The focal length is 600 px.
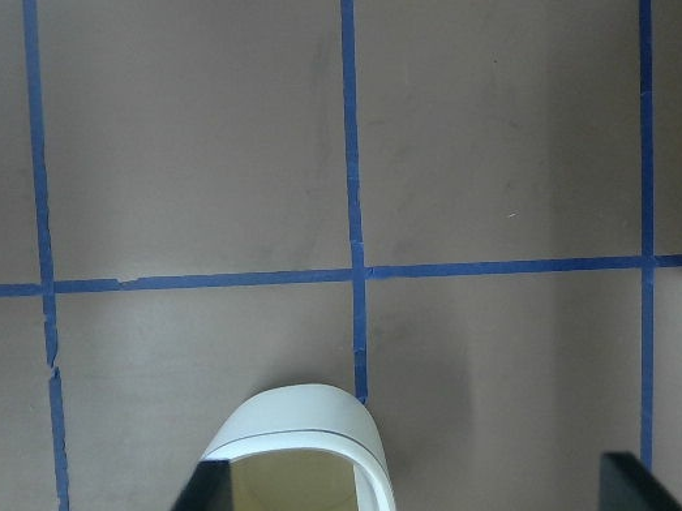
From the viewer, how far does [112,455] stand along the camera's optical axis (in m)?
0.496

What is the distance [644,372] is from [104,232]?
0.447 m

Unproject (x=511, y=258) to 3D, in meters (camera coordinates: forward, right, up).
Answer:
(0.477, 0.137, -0.003)

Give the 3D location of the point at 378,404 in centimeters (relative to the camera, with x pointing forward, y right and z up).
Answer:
(48.9, 3.1, -12.1)

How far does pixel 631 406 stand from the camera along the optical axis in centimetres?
48.7

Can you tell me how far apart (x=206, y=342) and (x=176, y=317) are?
0.031 m

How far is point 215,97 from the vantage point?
18.36 inches

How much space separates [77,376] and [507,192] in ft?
1.217

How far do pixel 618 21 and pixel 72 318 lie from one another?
48.7cm

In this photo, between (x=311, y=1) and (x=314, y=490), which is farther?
(x=314, y=490)

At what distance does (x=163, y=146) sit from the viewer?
1.544 ft

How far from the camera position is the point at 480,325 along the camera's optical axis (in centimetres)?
48.2

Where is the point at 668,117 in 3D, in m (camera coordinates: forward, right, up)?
(0.464, 0.260, 0.109)

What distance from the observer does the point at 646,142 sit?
0.466 meters

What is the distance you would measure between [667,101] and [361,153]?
24.5 cm

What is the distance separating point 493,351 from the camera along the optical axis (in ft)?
1.589

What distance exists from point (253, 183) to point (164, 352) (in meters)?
0.152

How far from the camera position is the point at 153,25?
0.461 m

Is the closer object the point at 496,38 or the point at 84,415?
the point at 496,38

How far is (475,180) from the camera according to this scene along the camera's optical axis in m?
0.471
